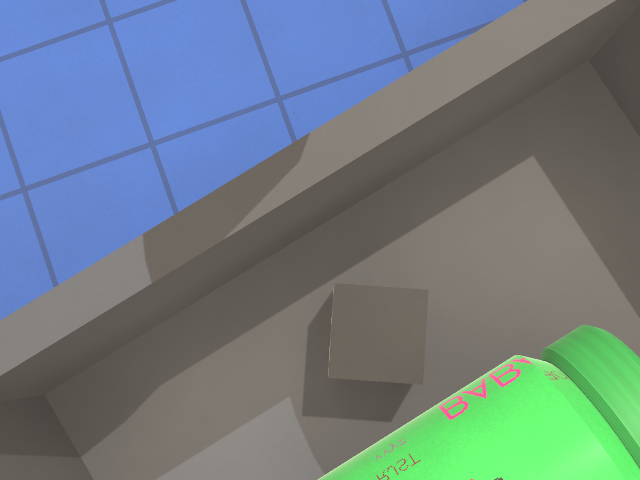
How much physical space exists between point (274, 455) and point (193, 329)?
0.04 metres

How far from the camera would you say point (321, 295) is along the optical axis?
0.27 m

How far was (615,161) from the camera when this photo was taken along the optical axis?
277 millimetres

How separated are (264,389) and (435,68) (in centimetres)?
10.8

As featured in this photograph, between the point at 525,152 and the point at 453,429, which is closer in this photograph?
the point at 453,429

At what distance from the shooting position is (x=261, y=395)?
270 mm

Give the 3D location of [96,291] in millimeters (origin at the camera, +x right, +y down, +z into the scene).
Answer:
(-46, 11, 202)

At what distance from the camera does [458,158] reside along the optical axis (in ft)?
0.91

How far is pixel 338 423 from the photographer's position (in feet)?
0.88

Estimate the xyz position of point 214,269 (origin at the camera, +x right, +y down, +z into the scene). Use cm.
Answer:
(-2.5, 0.7, 23.6)

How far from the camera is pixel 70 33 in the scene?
286 mm

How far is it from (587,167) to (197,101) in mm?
113

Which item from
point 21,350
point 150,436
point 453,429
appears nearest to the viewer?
point 21,350

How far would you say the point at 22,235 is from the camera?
27.9 cm

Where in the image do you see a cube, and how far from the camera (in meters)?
(378, 333), 0.248 meters

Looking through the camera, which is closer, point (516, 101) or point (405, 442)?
point (405, 442)

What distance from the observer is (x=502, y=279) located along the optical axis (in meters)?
0.27

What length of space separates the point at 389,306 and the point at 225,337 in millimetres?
51
